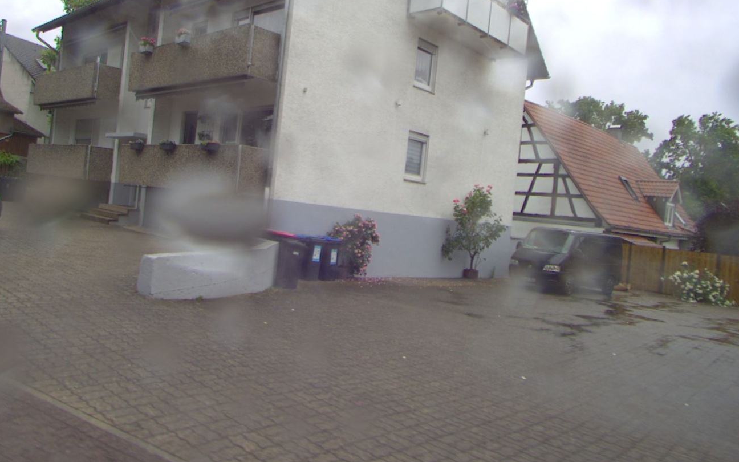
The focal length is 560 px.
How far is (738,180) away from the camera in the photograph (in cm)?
6336

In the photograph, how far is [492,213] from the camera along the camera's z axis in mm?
20195

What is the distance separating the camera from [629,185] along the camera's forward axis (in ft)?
106

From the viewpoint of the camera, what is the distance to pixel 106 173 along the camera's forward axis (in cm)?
1920

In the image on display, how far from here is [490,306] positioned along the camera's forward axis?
13.8m

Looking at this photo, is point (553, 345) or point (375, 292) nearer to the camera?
point (553, 345)

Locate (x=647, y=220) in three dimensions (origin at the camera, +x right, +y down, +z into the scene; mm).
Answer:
(14537, -581, 30724)

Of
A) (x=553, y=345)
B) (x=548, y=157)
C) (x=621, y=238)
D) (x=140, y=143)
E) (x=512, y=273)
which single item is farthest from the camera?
(x=548, y=157)

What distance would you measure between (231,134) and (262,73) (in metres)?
3.22

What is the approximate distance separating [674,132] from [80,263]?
67652mm

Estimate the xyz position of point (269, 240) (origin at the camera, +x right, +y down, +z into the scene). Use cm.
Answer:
(-218, 20, 1205)

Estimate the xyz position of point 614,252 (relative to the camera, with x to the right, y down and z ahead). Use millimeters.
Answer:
(8658, 708, 20702)

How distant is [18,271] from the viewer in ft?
23.8

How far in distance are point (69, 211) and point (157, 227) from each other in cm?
601

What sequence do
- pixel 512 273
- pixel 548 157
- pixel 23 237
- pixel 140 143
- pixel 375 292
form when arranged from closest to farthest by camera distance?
pixel 23 237 → pixel 375 292 → pixel 140 143 → pixel 512 273 → pixel 548 157

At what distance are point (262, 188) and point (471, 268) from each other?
9.33 meters

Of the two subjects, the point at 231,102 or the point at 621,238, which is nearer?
the point at 231,102

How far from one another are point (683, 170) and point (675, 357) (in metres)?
68.0

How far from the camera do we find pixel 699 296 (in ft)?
74.2

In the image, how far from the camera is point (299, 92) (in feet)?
44.7

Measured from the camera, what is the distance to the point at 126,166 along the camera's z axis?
1654cm

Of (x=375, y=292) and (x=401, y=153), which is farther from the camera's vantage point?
(x=401, y=153)

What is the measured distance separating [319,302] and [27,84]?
124ft
